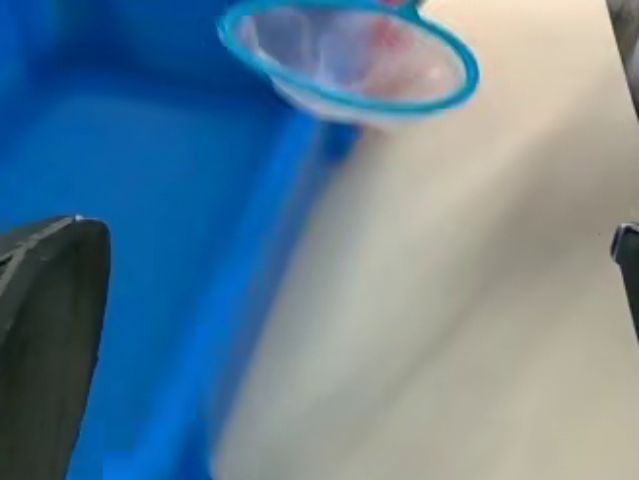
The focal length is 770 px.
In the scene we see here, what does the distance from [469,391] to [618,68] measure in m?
0.29

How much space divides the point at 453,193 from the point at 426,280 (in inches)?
2.54

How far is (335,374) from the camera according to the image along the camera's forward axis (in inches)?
10.91

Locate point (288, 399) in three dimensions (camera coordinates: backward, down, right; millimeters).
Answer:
(-269, 57, -11)

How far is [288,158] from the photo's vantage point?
254 mm

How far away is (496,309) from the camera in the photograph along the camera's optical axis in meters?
0.31

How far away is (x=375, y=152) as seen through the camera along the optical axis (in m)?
0.39

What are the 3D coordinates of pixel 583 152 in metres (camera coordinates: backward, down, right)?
(-0.399, -0.046, 0.139)

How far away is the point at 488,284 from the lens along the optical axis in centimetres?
31.7

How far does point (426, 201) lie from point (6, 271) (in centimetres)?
29.9

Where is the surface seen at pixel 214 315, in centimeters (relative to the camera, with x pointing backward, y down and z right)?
(-20.3, 2.0, -2.8)

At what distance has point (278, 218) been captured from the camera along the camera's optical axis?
0.24m

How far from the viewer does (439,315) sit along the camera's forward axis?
11.87 inches

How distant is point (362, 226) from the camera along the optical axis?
1.119ft

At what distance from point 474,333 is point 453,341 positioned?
10mm

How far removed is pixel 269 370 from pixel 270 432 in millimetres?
28

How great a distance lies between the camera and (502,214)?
0.35m

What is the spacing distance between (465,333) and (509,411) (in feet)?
0.13
